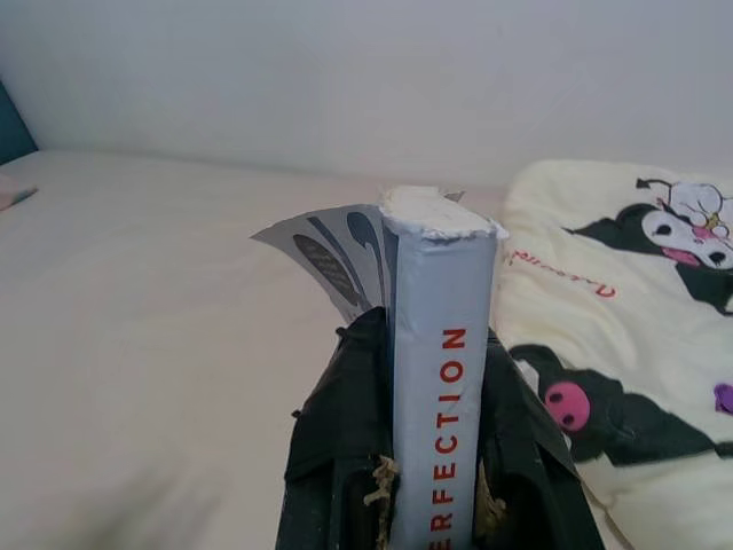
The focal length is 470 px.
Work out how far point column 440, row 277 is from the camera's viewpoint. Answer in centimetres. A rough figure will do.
Close to 6 cm.
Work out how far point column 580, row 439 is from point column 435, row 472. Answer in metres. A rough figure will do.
Roughly 0.35 m.
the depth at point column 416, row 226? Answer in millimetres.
The camera is 63 mm from point column 416, row 226.
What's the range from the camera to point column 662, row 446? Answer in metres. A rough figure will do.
Somewhere near 0.32 m.
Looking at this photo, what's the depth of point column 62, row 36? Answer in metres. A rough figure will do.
I'd estimate 0.97 m.
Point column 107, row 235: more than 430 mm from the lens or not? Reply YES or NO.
YES
